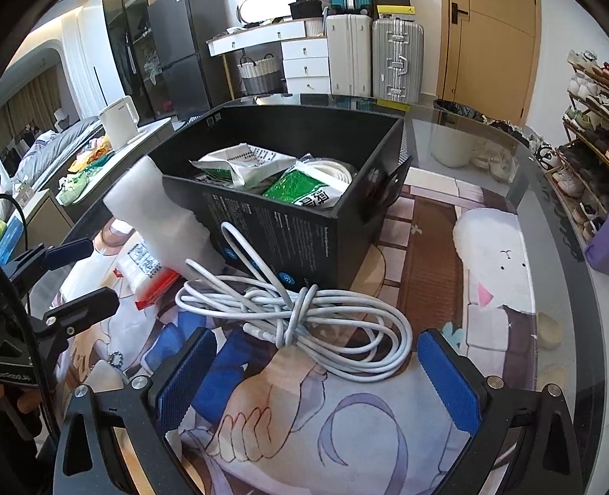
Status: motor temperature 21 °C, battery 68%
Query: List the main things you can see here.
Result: Coiled cable, black box, packets, white foam, suitcases, shoes
Query: What is the depth value of the point at [247, 413]?
Result: 10.5 cm
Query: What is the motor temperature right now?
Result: The motor temperature is 21 °C.
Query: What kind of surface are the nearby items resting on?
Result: They are on a table covered with a colourful illustrated print.
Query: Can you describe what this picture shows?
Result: A gripper with blue pads reaches toward a coiled white cable in front of an open black box holding packets, with suitcases and a shoe rack in the room behind.
Query: The white foam block at pixel [161, 222] is how far from the camera?
Result: 11.8 cm
